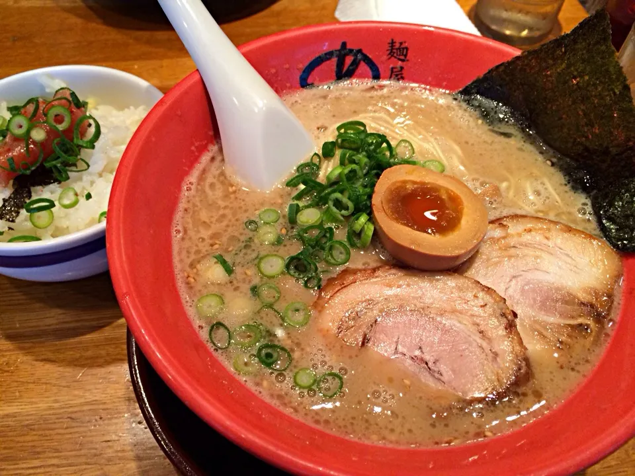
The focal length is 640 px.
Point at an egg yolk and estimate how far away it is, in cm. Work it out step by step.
Location: (424, 206)
Edge pixels: (383, 196), (462, 217)
Span in the image = √((462 − 383)² + (217 − 196)²) = 82 px
Real span ≈ 3.5 cm
Distance from the camera = focal length × real span ÷ span in the image = 640 × 3.5 ÷ 82 = 27.3 cm
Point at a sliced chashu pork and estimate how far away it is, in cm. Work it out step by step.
Location: (428, 326)
Edge pixels: (323, 288), (526, 361)
Span in the image = √((526 − 323)² + (361 − 288)²) = 216 px
Real span ≈ 8.6 cm
Distance from the camera = focal length × real span ÷ span in the image = 640 × 8.6 ÷ 216 = 25.5 cm
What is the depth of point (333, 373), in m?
0.251
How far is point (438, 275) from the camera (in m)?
0.266
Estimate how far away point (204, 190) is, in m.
0.304
